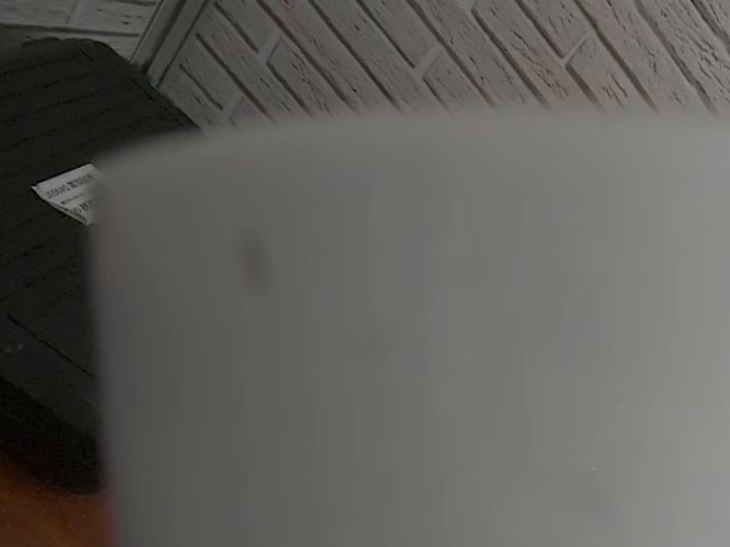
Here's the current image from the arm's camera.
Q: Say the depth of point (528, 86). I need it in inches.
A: 28.7 inches
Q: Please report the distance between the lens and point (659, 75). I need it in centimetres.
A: 65.9 centimetres
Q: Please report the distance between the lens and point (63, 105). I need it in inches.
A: 25.8 inches
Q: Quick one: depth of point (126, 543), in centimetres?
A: 7.9 centimetres
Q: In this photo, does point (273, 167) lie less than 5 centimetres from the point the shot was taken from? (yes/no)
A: no
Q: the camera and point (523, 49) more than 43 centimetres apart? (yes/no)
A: yes
